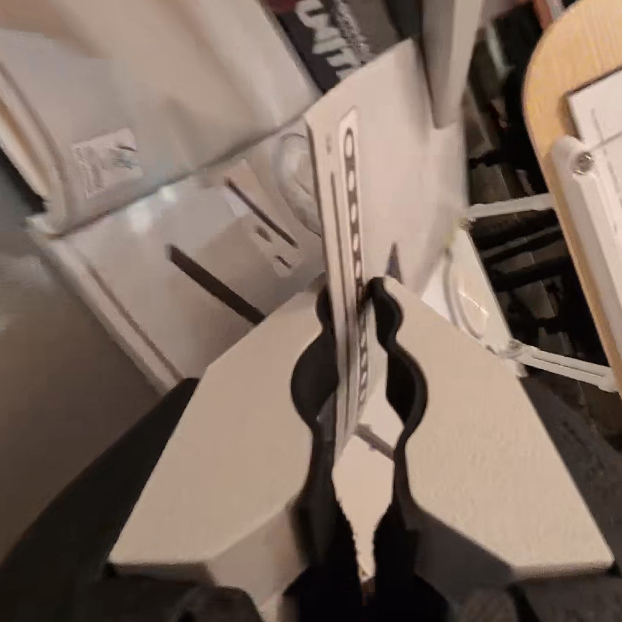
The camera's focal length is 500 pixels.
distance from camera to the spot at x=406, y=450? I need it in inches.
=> 3.1 inches
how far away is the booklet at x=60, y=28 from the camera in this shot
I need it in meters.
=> 0.170 meters
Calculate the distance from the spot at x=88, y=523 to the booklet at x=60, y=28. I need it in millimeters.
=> 160 millimeters
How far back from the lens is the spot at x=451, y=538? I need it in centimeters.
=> 6.4 centimeters
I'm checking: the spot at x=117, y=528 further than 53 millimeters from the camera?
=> yes
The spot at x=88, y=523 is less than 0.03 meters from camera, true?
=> no
